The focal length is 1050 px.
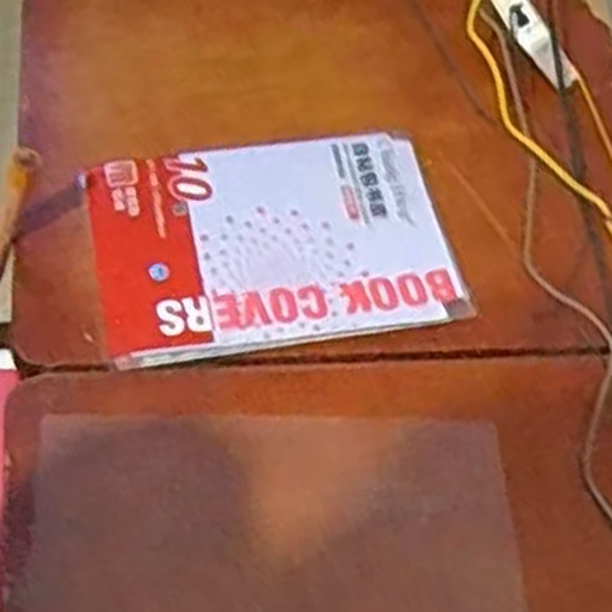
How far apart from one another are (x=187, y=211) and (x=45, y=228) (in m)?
0.144

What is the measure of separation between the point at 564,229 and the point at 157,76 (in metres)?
0.455

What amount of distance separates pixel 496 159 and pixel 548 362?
0.230 metres

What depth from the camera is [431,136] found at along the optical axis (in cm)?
111.8

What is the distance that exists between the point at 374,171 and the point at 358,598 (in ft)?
1.433

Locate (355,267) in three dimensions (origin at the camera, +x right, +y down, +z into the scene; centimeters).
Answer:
(4.6, -3.7, 102.8)

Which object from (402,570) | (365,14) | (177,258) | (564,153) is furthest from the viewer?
(365,14)

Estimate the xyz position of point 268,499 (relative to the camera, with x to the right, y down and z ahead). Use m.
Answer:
(-0.032, 0.164, 0.893)

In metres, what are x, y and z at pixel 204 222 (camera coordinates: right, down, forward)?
(-0.100, -0.082, 1.030)

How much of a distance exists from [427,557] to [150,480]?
23.8cm

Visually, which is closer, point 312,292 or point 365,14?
point 312,292

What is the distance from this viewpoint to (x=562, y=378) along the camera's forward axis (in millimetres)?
986

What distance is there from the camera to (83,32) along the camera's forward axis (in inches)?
45.14

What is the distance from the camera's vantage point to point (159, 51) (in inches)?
45.74

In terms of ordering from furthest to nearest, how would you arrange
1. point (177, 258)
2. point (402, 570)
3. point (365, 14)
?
point (365, 14) → point (177, 258) → point (402, 570)

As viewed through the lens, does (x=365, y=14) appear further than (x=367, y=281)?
Yes

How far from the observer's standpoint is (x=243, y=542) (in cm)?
87.5

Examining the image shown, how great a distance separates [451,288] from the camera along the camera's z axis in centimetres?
102.6

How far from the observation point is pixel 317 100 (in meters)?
1.205

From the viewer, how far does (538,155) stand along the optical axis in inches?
42.85

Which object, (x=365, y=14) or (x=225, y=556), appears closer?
(x=225, y=556)

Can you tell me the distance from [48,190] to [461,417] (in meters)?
0.473

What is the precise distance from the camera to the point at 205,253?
1.008m
